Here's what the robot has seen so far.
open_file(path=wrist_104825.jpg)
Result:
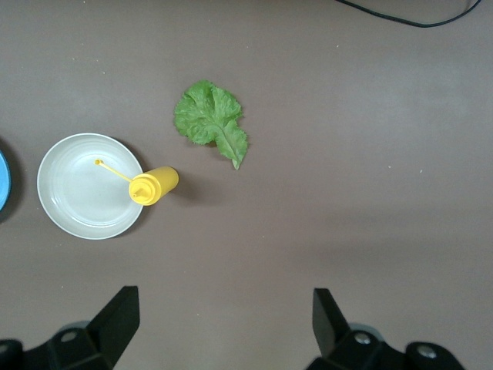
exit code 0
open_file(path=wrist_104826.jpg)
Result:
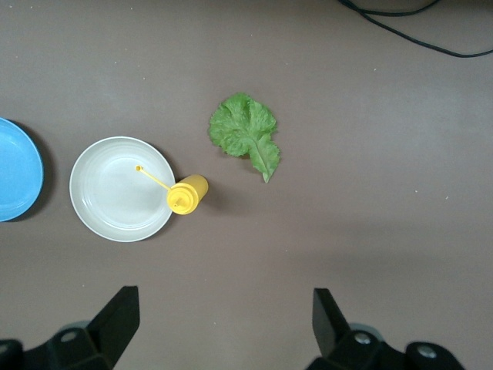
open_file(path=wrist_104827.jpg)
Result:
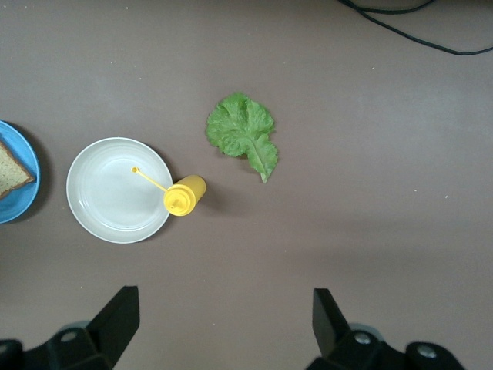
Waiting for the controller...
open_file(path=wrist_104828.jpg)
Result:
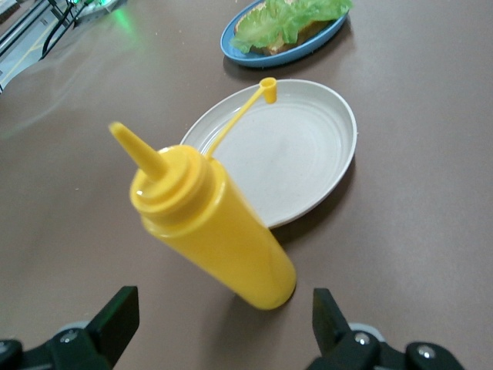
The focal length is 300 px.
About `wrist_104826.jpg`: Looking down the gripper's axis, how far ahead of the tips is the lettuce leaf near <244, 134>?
About 0.405 meters

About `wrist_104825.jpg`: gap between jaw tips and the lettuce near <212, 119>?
About 0.430 meters

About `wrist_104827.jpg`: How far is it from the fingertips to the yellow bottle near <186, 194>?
About 0.277 meters

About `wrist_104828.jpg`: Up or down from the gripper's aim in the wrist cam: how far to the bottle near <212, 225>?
Up 0.046 meters

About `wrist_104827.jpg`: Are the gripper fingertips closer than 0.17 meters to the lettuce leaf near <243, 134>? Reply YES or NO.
NO

